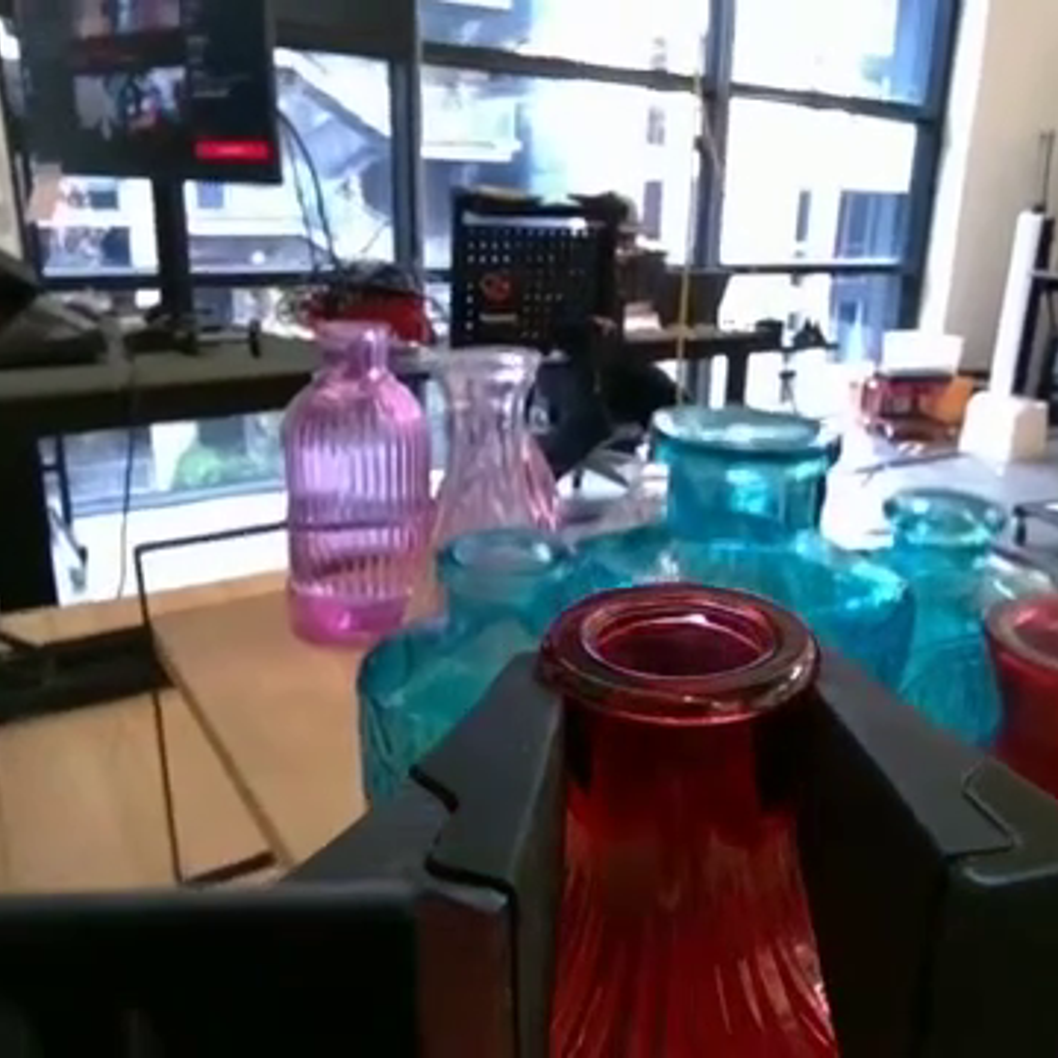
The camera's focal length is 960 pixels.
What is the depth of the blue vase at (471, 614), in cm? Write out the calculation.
True span ≈ 5.7 cm
Endpoints: (358, 734), (547, 536)
Apparent span = √((547 - 358)² + (734 - 536)²) = 274 px
Depth = focal length × true span / apparent span = 960 × 5.7 / 274 = 20.0 cm
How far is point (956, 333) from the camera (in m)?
4.915
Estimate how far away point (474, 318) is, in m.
2.381
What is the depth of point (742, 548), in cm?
21.9
